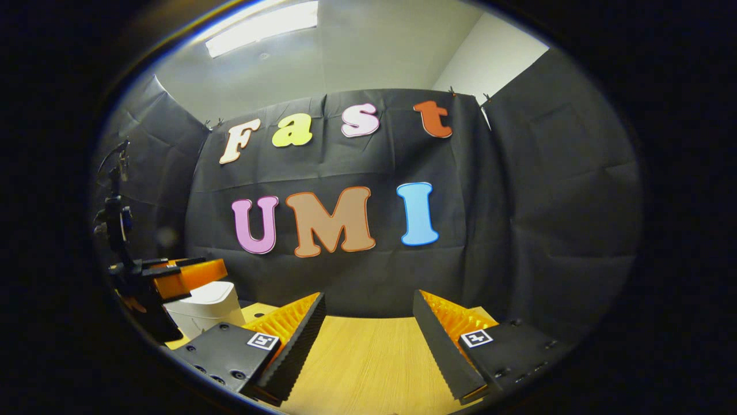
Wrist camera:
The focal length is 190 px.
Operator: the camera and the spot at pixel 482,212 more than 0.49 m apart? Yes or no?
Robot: Yes
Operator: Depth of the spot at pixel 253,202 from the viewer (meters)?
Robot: 0.819
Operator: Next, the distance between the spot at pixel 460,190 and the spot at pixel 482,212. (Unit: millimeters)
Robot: 151
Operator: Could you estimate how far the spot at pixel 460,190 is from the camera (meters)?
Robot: 0.747
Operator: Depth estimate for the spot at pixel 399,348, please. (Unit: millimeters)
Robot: 482
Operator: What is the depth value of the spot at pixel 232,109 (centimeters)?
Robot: 141.0
